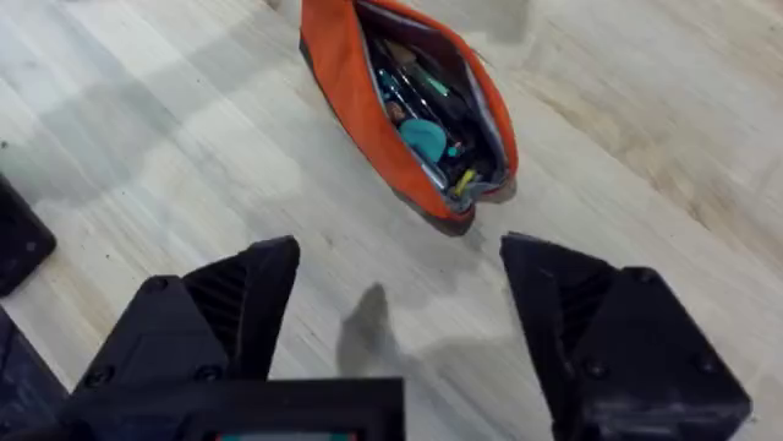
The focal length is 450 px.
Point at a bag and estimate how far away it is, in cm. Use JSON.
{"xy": [410, 104], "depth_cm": 35.8}
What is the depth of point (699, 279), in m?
0.343
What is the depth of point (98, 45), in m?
0.437
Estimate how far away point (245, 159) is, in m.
0.399
